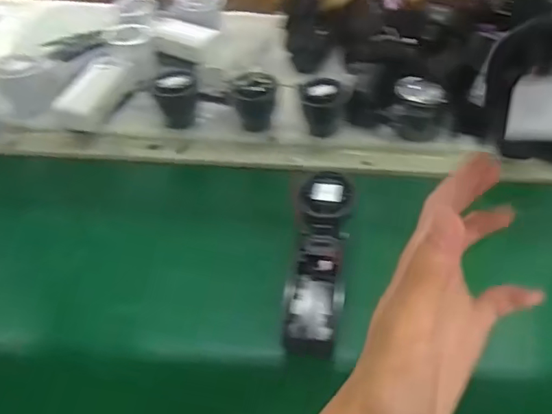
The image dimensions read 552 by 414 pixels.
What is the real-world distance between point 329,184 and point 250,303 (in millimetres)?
146

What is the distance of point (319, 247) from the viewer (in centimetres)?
48.0

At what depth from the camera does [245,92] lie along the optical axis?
578mm

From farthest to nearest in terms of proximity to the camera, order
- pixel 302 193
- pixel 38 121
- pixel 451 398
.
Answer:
1. pixel 38 121
2. pixel 302 193
3. pixel 451 398

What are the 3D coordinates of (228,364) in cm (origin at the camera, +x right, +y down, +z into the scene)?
(-4.3, 15.0, 52.8)

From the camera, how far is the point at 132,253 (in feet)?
1.669

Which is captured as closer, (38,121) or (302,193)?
(302,193)

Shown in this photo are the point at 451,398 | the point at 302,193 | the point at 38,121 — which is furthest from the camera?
the point at 38,121

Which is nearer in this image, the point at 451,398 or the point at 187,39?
the point at 451,398

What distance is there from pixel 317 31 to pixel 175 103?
22.7cm

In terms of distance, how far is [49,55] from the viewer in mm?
651

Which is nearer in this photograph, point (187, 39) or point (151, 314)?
point (151, 314)

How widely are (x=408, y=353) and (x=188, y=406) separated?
0.342m

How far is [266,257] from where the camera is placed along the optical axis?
1.803 ft

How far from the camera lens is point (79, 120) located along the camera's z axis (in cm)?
60.4

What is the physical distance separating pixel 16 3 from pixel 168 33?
0.937ft

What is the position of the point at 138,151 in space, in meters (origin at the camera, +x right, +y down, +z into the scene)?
(-0.148, -0.063, 0.601)

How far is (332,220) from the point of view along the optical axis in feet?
1.615

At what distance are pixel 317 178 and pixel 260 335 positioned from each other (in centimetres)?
16.9

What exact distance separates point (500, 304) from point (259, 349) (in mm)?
301

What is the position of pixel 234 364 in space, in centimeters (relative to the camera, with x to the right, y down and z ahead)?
(-3.7, 15.1, 53.0)

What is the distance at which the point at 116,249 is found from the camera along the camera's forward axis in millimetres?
507

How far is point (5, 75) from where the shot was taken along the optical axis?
1.979 ft
